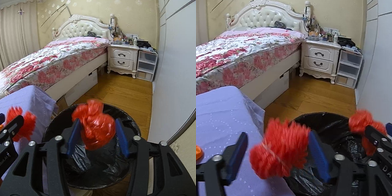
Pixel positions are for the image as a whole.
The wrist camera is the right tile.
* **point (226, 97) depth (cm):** 27.0
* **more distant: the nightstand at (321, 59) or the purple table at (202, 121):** nightstand
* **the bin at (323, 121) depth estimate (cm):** 35.5
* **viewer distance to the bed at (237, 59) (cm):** 64.0
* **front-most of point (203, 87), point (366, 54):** point (203, 87)
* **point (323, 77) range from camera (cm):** 179.1
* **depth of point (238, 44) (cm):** 84.8
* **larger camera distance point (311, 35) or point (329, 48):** point (311, 35)
